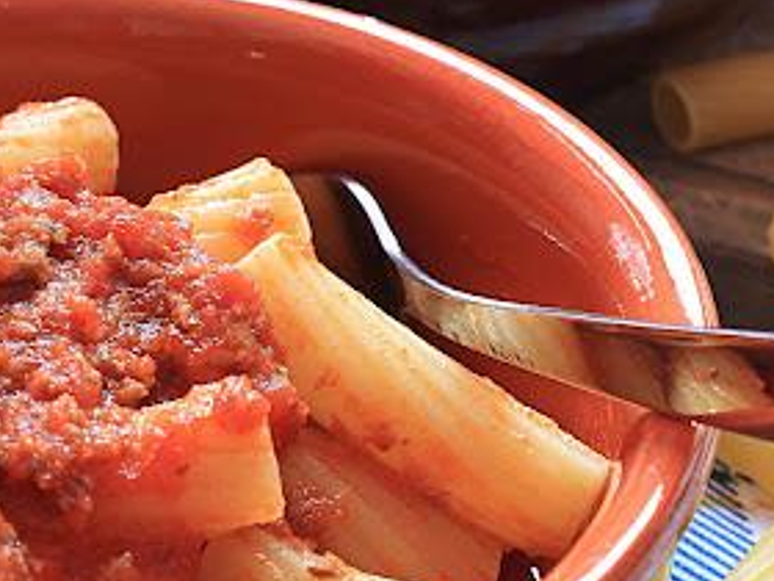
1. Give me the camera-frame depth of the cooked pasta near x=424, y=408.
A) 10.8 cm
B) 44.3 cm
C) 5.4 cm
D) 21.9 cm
B) 44.3 cm
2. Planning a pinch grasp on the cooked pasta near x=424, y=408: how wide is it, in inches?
0.6 in
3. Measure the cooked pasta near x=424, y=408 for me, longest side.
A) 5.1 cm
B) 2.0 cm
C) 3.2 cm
A) 5.1 cm
